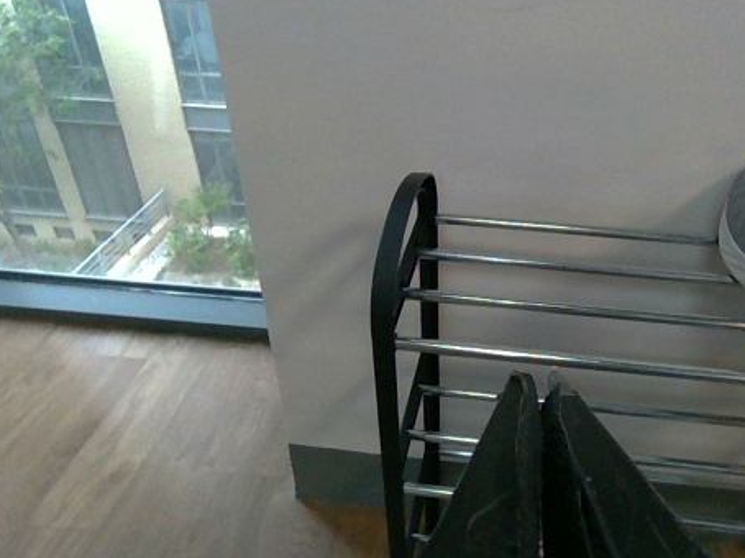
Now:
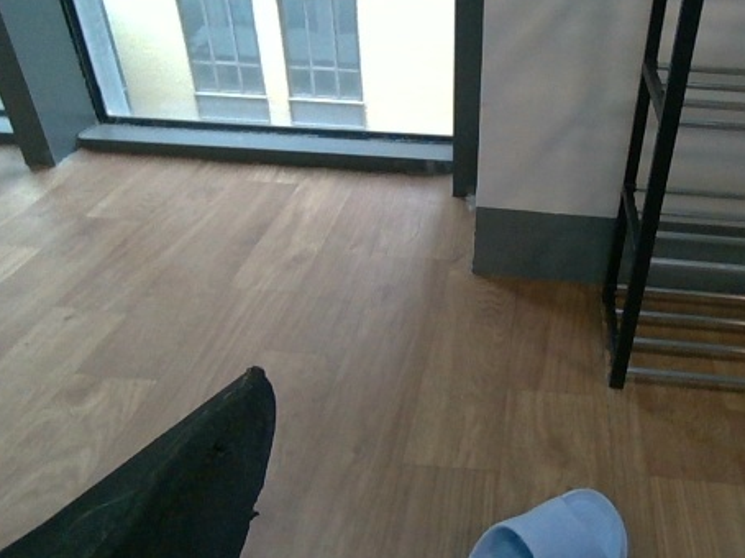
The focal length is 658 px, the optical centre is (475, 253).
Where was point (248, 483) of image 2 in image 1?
on the gripper
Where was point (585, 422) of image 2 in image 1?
hidden
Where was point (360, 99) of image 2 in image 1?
hidden
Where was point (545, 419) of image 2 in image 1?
hidden
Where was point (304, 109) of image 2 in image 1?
hidden
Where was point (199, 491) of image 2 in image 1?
on the gripper
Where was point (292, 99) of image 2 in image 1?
hidden
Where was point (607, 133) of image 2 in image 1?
hidden
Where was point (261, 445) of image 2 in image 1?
on the gripper
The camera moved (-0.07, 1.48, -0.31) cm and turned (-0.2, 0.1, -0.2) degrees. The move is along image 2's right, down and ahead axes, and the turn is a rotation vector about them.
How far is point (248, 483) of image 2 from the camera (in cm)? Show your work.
Match in image 1: it moves with the camera, so can't triangulate
Estimated depth ≈ 8.9 cm
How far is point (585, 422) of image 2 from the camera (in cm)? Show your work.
Match in image 1: hidden, so can't triangulate
Estimated depth ≈ 74.7 cm
